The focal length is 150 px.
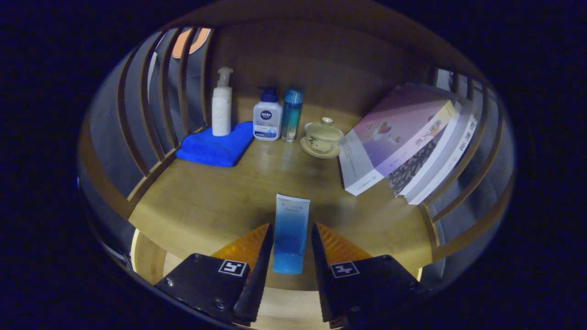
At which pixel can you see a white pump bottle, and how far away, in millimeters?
(222, 107), 266 millimeters

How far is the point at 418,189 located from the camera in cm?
21.2

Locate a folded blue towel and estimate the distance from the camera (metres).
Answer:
(216,147), 0.252 metres

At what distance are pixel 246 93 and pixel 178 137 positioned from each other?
7.63 inches

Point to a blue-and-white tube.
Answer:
(291,233)

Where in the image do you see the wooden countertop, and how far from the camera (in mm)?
(206, 201), 183 mm

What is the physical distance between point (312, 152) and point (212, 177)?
19.8cm

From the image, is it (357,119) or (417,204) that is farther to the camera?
(357,119)

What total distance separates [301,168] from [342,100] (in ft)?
0.64

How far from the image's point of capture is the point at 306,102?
0.30 metres

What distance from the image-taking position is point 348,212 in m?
0.21

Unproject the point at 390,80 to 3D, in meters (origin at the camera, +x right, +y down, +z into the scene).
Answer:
(0.207, -0.220, 0.218)

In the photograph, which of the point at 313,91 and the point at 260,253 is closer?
the point at 260,253

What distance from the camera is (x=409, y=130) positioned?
154 millimetres

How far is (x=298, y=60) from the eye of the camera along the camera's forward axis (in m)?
0.22

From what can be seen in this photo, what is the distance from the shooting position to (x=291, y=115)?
0.969ft

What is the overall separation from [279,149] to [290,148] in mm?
24

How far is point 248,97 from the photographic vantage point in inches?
11.67

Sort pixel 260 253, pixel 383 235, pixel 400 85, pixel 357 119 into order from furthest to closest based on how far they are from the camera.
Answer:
pixel 357 119 → pixel 400 85 → pixel 383 235 → pixel 260 253

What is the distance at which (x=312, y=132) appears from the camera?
0.896 feet

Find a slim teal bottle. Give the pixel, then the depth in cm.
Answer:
(291, 115), 29.5 cm

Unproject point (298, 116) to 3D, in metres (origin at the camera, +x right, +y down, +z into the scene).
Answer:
(0.001, -0.128, 0.307)

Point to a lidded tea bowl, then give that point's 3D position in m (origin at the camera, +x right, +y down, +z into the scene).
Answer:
[322, 137], at (0.045, -0.064, 0.266)
